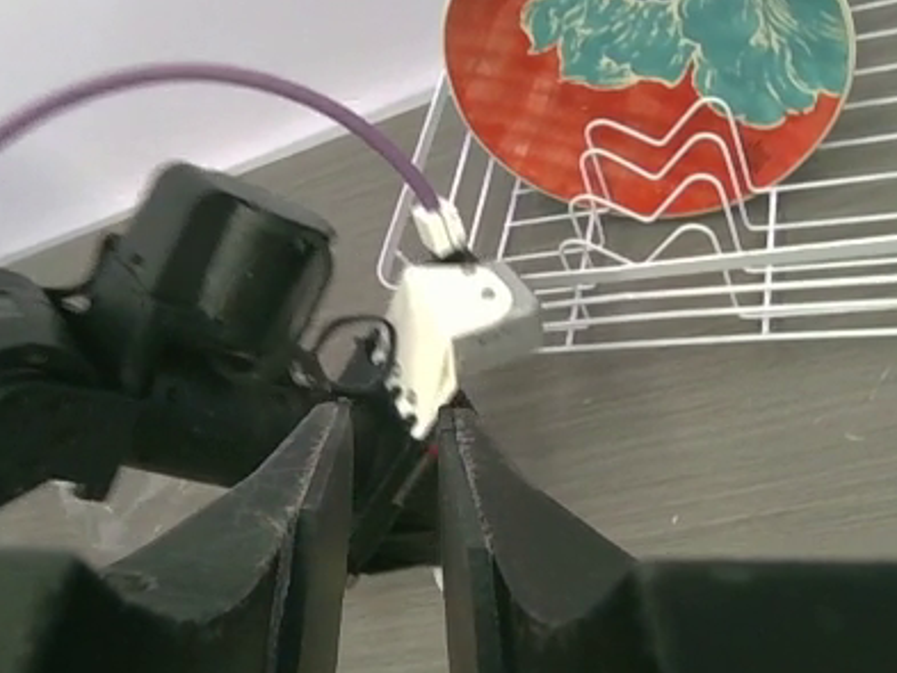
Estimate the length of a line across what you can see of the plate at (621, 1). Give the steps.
True size ≈ 21.1 cm
Edges: (446, 62), (853, 31)
Apparent size = √((853 − 446)² + (62 − 31)²) = 408 px
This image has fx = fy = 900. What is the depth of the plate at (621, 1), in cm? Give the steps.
Distance = focal length × true size ÷ apparent size = 900 × 21.1 ÷ 408 = 46.5 cm
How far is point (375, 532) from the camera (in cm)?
38.7
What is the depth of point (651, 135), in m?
0.52
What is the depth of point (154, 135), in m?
0.87
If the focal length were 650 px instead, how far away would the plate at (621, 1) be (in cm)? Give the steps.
Distance = focal length × true size ÷ apparent size = 650 × 21.1 ÷ 408 = 33.6 cm
